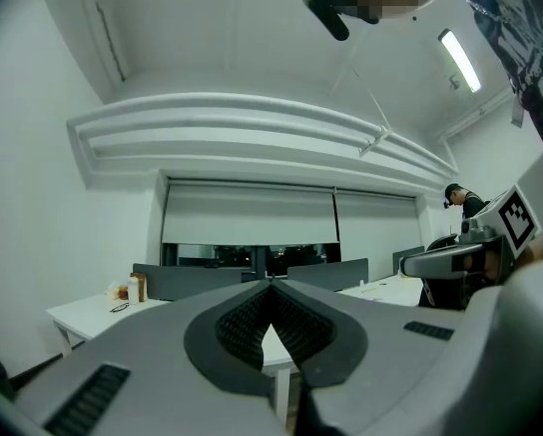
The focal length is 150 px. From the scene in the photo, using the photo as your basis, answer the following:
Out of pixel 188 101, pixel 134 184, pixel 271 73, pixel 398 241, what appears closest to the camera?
pixel 188 101

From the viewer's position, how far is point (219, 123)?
92.8 cm

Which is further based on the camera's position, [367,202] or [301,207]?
[367,202]

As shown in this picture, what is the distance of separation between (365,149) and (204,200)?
1596 mm

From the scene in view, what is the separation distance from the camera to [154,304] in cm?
77.2

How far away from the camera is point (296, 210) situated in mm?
1495

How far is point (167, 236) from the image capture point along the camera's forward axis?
1.200 m

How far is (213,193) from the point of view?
53.46 inches

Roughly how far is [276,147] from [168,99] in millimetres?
903

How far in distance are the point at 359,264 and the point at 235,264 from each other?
115.0 centimetres

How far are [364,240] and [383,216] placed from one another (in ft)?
1.629

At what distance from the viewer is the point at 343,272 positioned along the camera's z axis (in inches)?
46.02

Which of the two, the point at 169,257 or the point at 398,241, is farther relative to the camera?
the point at 398,241

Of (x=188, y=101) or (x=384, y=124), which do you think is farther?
(x=384, y=124)

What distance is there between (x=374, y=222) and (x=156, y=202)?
7.693 ft

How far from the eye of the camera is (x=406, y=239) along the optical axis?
1759mm

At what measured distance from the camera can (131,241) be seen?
940mm

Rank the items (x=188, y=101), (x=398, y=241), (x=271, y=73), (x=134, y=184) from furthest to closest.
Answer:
1. (x=398, y=241)
2. (x=271, y=73)
3. (x=134, y=184)
4. (x=188, y=101)

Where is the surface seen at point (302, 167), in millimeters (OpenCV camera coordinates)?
(299, -476, 1363)

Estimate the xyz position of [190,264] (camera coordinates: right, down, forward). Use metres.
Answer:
(-0.784, 0.458, 1.333)

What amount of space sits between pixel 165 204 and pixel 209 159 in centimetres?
59.7

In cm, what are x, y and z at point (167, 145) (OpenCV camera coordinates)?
(-90.8, -62.0, 106.8)

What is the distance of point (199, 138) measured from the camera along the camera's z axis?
3.605ft
